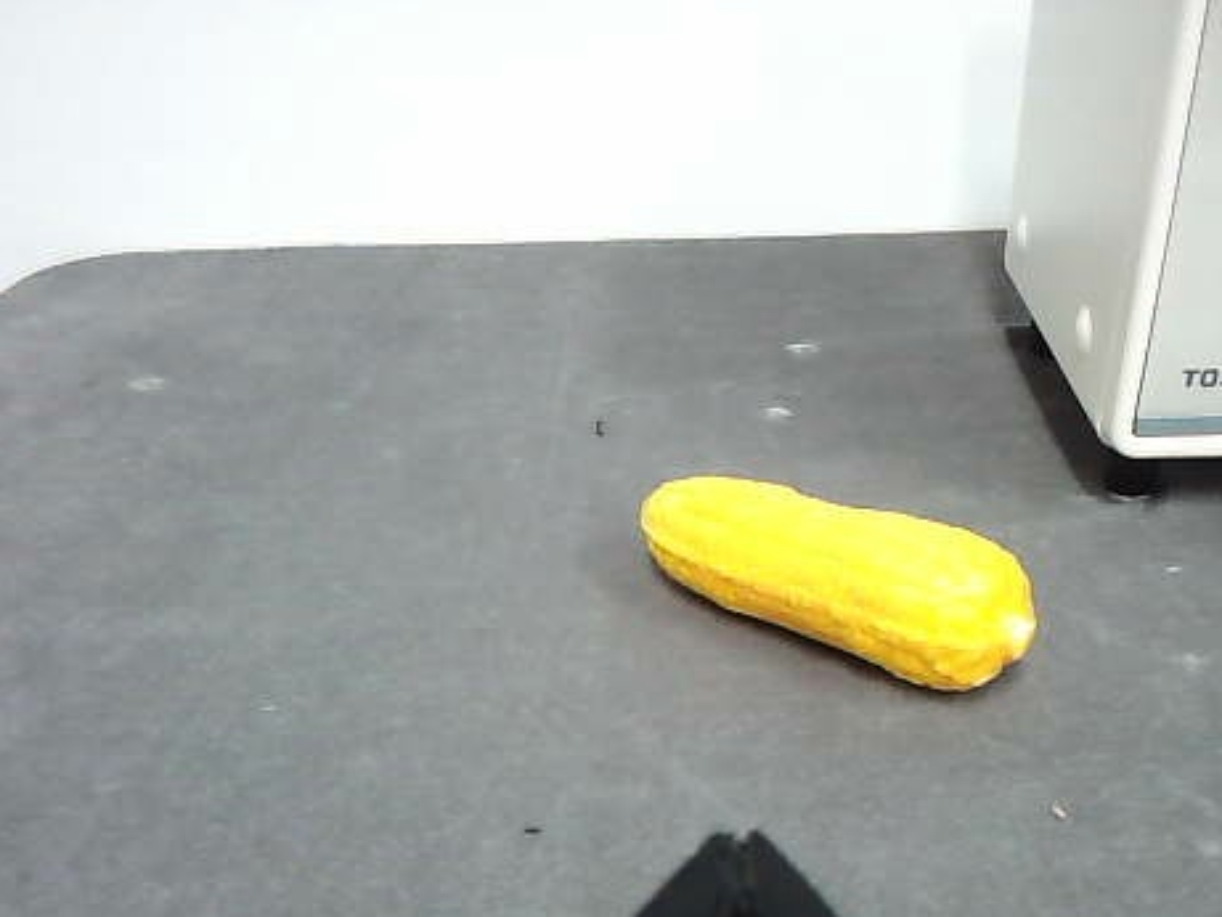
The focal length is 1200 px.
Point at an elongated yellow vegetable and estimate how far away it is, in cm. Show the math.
Location: (841, 579)
Endpoints: (815, 640), (859, 507)
Apparent size = sqrt((859 - 815)**2 + (640 - 507)**2) = 140 px
Real size ~ 4.1 cm
Distance from the camera = focal length * real size / apparent size = 1200 * 4.1 / 140 = 35.1 cm
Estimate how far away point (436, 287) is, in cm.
66.0
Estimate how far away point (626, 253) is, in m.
0.71
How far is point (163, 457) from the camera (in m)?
0.49
